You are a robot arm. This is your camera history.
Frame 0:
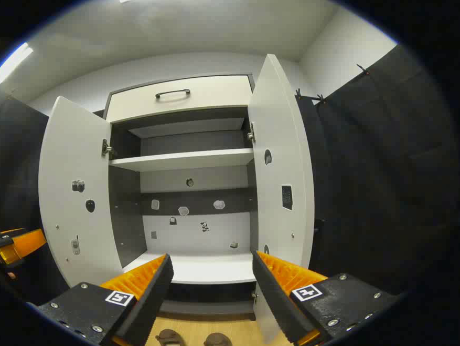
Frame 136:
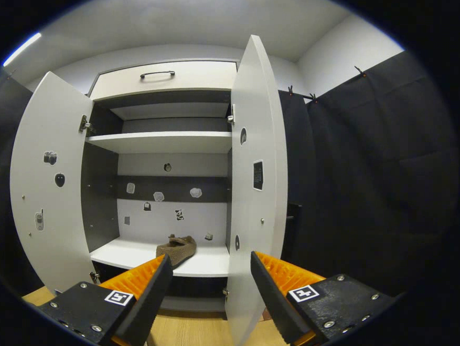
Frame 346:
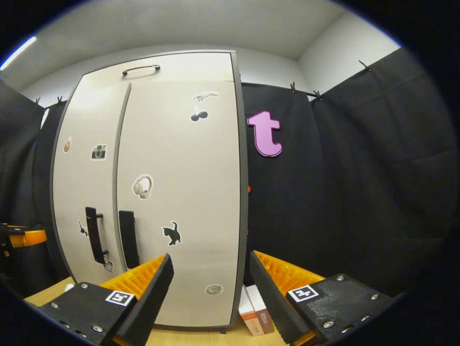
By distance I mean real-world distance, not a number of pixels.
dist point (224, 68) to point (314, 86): 1531 mm.
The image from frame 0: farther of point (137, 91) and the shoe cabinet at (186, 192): The shoe cabinet at (186, 192).
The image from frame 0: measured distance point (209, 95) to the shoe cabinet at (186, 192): 478 mm.
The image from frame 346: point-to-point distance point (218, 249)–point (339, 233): 761 mm.
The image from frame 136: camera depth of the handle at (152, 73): 420 mm.
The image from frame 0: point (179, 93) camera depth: 499 mm.
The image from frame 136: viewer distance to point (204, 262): 484 mm.
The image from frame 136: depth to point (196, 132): 473 mm.
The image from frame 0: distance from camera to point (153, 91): 500 mm.
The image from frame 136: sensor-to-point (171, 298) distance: 478 mm.
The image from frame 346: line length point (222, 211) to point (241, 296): 340 mm.
